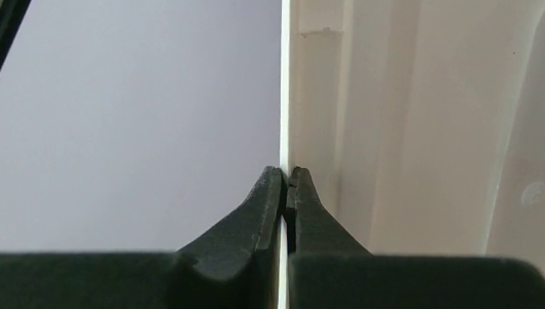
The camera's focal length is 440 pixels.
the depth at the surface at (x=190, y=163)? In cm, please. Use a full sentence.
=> The surface at (x=190, y=163) has a depth from the camera of 75.1cm.
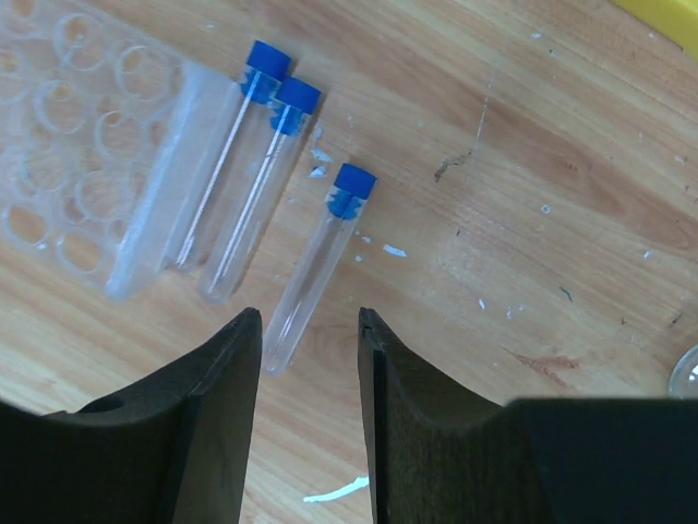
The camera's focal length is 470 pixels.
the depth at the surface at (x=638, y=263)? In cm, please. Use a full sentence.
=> The surface at (x=638, y=263) has a depth from the camera of 17.0cm.
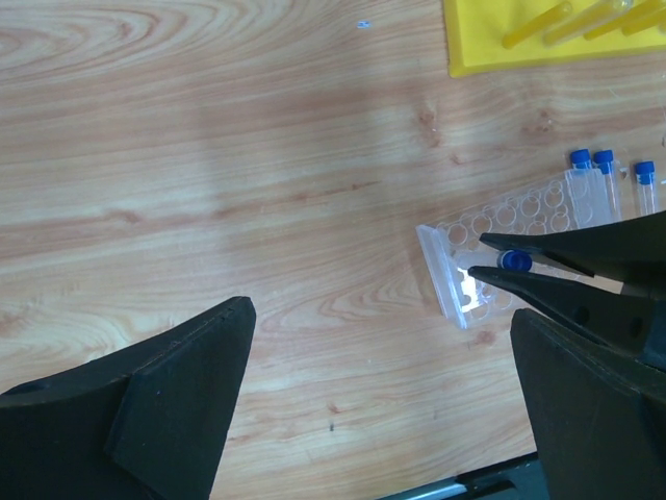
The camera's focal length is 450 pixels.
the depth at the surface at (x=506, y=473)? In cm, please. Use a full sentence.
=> The surface at (x=506, y=473) has a depth from the camera of 36.8cm.
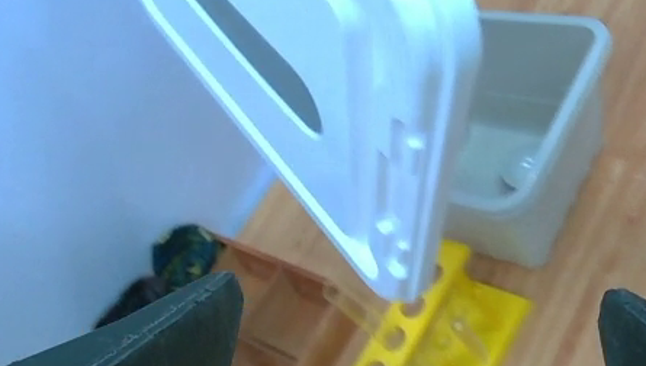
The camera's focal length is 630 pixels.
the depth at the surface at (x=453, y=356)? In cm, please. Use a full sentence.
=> The surface at (x=453, y=356) has a depth from the camera of 51.7cm.
